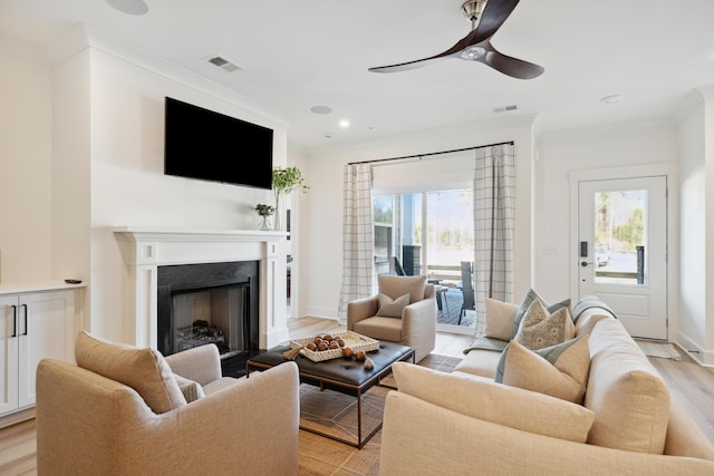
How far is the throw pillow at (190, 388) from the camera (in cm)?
159.8
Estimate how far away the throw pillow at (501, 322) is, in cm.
305.3
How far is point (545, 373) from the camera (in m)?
1.382
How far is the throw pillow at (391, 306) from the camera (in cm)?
397.1
